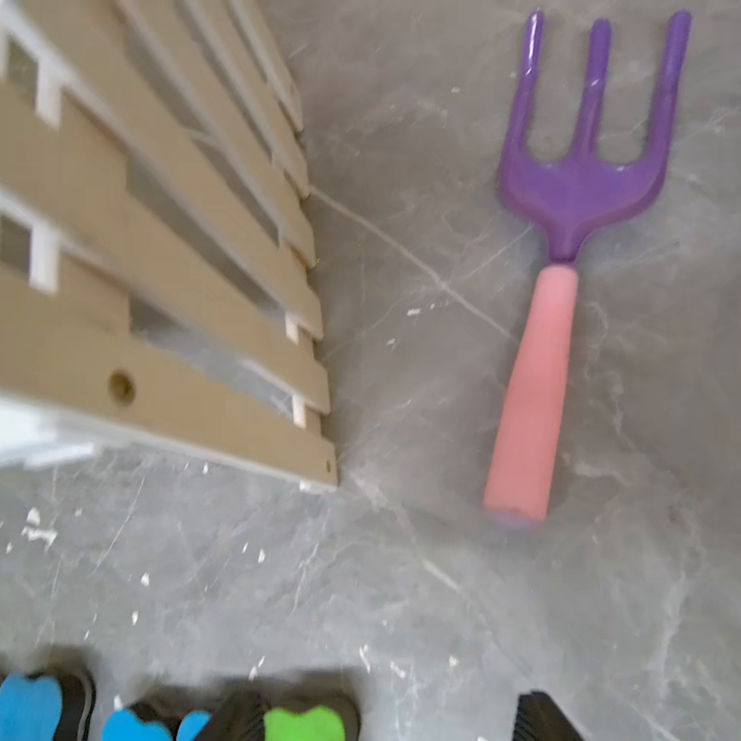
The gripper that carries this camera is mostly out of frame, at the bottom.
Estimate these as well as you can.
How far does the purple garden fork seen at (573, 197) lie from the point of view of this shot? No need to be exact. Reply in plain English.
I'd say 219 mm.

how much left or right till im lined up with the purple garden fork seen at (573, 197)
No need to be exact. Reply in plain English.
Approximately 85 mm right.

